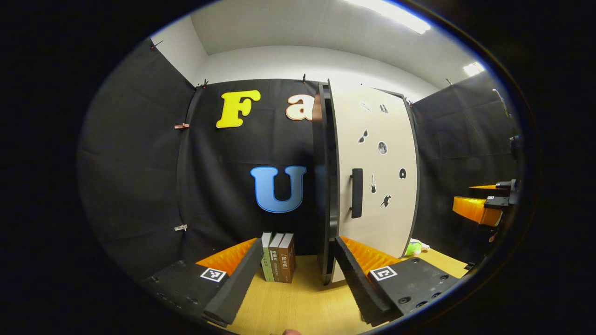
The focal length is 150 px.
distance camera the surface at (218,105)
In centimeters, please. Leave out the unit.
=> 81.0
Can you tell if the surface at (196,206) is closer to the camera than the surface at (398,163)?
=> no
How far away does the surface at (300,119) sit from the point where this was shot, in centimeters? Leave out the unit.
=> 91.0
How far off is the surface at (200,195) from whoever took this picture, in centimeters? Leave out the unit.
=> 74.7
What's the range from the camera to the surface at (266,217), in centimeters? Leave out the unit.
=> 85.1
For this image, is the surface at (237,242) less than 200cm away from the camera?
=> yes
